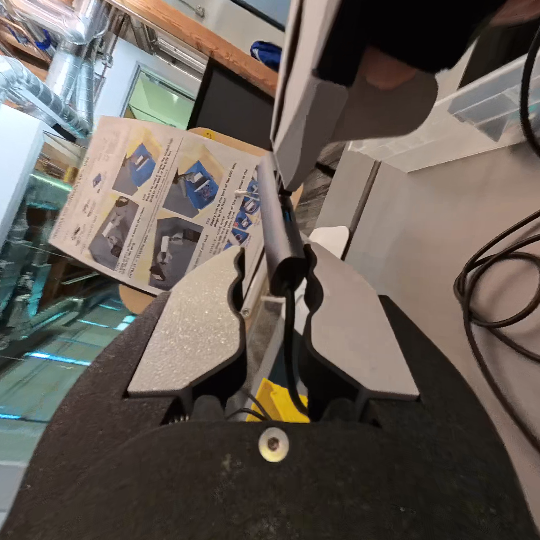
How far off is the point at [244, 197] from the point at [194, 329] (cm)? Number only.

38.5

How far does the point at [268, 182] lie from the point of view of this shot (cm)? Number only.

15.8

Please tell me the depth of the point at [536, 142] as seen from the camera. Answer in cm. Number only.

19.9

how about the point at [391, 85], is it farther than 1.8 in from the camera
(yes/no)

yes

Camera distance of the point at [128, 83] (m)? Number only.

3.388

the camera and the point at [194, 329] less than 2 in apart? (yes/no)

no

